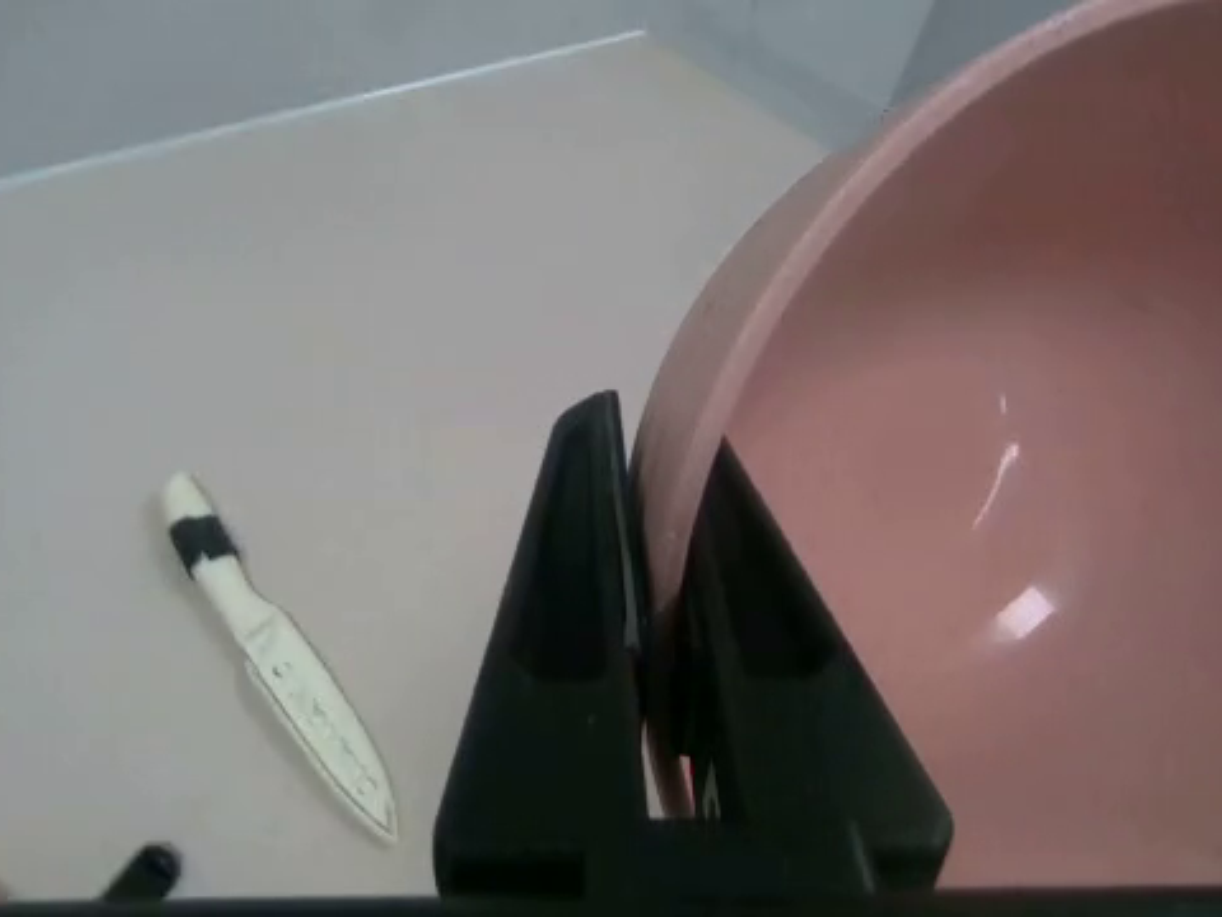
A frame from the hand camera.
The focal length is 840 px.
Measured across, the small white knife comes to 2.7 centimetres.
